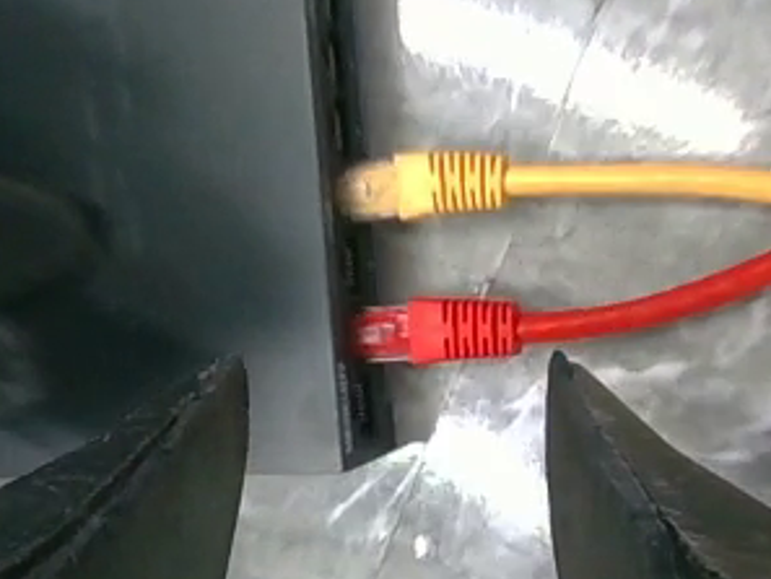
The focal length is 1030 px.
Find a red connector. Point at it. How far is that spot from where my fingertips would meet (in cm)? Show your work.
Where the fingertips would meet: at (390, 386), depth ≈ 14.9 cm
Red connector: at (421, 331), depth ≈ 20.4 cm
Ahead = object depth - fingertip depth = 20.4 - 14.9 = 5.5 cm
Right of the fingertips ≈ 0.4 cm
Down from the fingertips ≈ -0.4 cm
Distance = √(ahead² + right² + down²) = √(5.5² + 0.4² + (-0.4)²) = 5.5 cm
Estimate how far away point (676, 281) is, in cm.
20.2
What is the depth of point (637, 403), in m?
0.205
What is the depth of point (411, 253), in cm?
22.3
